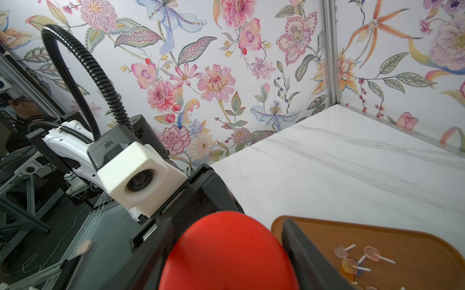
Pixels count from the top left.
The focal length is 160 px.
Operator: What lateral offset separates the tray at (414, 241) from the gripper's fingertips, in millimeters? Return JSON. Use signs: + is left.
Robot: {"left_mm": -342}
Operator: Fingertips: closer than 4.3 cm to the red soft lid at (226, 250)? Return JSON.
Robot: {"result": true}
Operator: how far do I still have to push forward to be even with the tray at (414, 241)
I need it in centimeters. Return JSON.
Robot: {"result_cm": 12.8}
